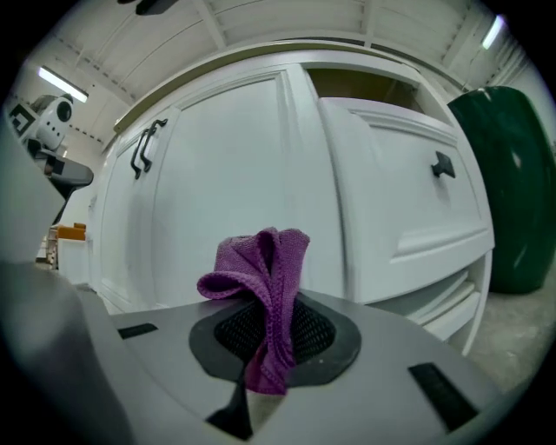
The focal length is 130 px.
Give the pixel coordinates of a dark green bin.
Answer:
(512, 190)

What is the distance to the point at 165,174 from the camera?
0.496ft

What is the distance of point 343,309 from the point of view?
6.1 centimetres

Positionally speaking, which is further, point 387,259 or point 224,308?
point 387,259

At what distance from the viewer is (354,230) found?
98 millimetres

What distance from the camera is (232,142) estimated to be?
0.140 m

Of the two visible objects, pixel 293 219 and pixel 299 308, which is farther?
pixel 293 219

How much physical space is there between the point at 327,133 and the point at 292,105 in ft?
0.212

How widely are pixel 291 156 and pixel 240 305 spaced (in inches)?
5.29

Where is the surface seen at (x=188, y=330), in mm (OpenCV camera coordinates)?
(-41, 49, 42)

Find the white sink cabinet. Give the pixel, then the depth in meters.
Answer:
[234,174], 0.133 meters

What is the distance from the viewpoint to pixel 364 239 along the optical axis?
95mm

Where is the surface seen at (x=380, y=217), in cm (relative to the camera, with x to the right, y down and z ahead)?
(8.7, -0.4, 9.6)

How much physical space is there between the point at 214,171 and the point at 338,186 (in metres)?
0.135

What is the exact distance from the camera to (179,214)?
137mm

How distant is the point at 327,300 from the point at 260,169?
12.9 centimetres

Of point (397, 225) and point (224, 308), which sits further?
point (397, 225)

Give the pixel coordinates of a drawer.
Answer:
(408,188)

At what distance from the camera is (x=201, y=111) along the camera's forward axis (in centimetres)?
16.1

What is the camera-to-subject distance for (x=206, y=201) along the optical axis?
0.134 m

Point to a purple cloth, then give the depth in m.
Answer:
(265, 291), 0.079 m
